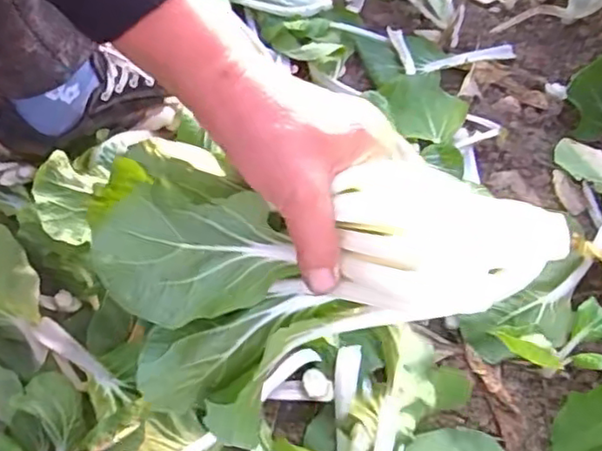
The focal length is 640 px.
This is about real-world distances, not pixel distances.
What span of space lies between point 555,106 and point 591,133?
0.05m

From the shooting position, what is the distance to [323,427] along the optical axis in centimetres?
54.1

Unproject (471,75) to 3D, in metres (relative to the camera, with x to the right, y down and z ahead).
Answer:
(0.188, -0.166, 0.709)

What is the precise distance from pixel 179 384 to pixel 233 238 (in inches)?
3.60

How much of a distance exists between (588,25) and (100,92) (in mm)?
567

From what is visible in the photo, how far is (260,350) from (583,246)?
342 mm

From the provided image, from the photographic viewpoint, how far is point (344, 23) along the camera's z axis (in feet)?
2.44

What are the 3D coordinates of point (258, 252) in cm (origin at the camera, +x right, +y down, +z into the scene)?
(-2.3, 1.4, 34.5)

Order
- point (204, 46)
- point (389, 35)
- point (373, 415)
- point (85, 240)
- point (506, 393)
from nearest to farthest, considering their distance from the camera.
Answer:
point (204, 46)
point (373, 415)
point (85, 240)
point (506, 393)
point (389, 35)

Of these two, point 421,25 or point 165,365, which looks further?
point 421,25

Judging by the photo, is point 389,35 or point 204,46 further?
point 389,35

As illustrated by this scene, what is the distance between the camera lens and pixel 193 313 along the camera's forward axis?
344mm

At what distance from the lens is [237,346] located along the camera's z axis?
36.2 centimetres

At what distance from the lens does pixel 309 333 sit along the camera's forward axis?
1.195ft

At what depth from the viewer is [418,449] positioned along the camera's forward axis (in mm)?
459

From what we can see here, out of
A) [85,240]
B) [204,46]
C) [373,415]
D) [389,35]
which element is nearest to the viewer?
[204,46]

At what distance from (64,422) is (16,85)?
0.29m

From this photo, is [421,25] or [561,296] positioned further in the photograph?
[421,25]

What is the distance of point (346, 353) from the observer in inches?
21.86

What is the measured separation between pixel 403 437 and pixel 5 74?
446 millimetres

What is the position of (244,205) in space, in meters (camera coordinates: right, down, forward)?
(-0.030, -0.010, 0.338)

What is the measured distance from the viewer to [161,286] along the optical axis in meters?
0.34

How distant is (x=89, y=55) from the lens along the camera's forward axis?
0.58 metres
